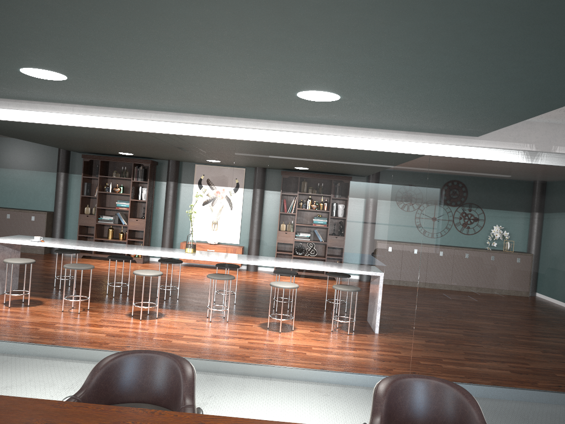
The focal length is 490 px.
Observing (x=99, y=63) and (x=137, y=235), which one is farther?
(x=137, y=235)

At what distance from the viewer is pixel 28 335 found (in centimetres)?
446

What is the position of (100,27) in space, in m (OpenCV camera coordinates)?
(-0.71, -0.72, 1.91)

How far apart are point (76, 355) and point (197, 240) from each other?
5.85 m

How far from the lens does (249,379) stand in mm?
3847

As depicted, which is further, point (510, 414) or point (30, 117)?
point (30, 117)

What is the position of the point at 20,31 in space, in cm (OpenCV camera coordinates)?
(-109, -75, 204)

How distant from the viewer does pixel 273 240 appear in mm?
3913

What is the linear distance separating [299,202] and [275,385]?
4.70 ft

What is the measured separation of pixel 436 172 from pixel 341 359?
167cm

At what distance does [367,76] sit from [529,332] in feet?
9.00

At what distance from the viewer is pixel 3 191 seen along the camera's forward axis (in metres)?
9.88

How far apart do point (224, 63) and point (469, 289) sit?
8.93 feet

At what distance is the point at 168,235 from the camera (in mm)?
9575

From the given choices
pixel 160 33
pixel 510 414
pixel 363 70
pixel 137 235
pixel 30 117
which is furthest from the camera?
pixel 137 235

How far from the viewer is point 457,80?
7.32 ft

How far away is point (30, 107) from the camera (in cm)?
384

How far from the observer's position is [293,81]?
2.50 metres

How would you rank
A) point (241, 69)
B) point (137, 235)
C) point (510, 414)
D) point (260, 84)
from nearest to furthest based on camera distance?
point (241, 69)
point (260, 84)
point (510, 414)
point (137, 235)

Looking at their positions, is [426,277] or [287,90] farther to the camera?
[426,277]

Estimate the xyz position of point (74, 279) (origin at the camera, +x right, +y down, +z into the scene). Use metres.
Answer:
(-2.37, 0.77, 5.58)

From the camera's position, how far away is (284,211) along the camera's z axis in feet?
12.8

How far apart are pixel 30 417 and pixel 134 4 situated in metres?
1.35
